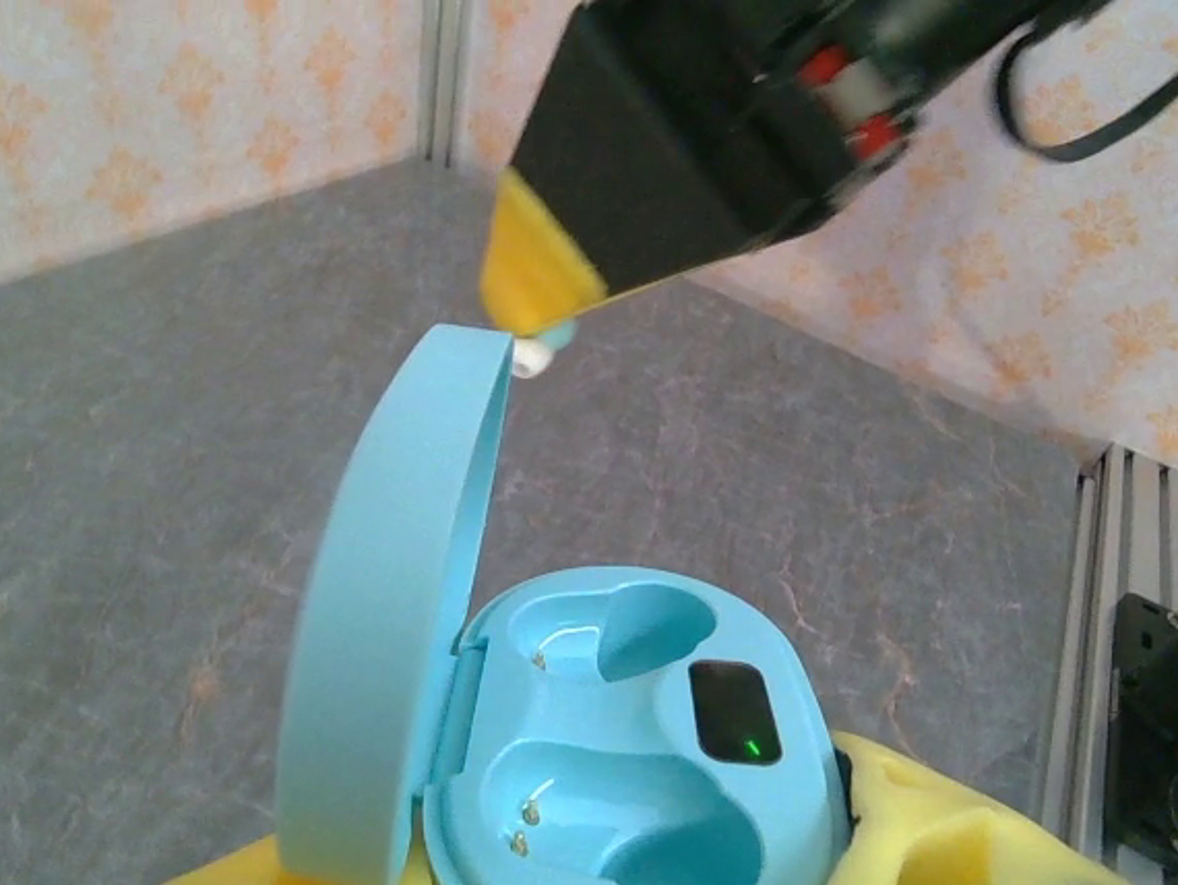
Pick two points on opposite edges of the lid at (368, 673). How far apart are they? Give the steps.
True size ≈ 4.9 cm
Edge pixels: (320, 877), (451, 328)
Size in pixels = √((451 − 320)² + (877 − 328)²) = 564 px
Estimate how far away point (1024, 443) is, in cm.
67.6
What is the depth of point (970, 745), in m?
0.430
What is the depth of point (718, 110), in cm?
15.0
